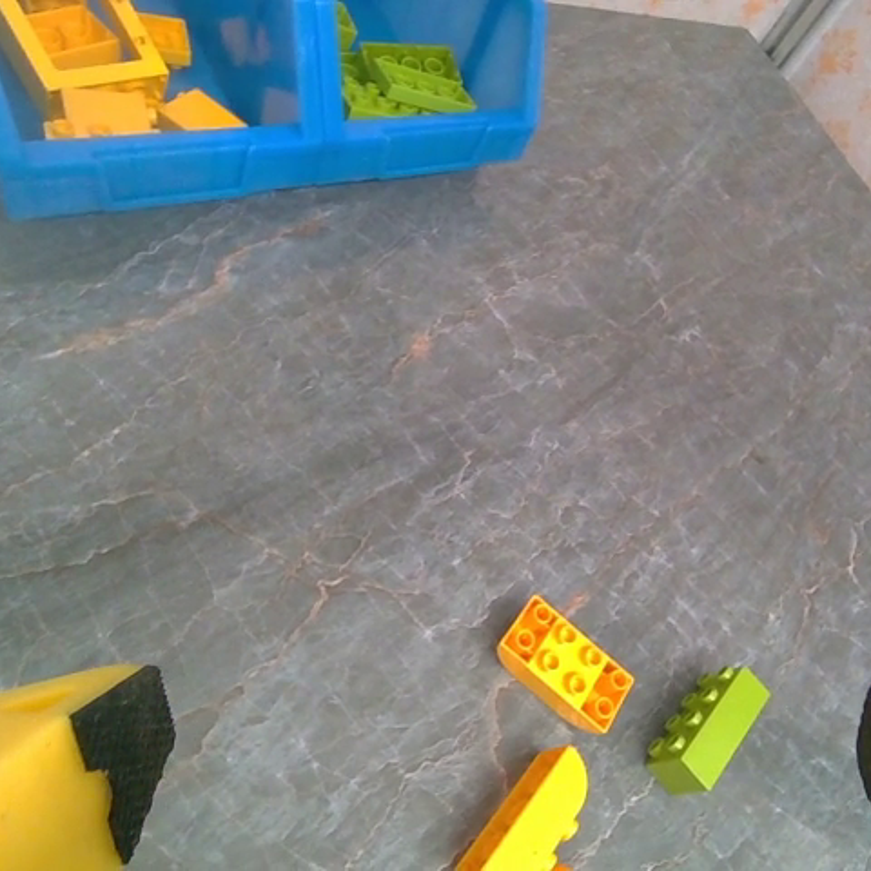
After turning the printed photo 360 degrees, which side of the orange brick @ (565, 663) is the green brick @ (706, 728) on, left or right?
Right.

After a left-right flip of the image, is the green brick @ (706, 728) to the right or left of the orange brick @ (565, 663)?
Left.

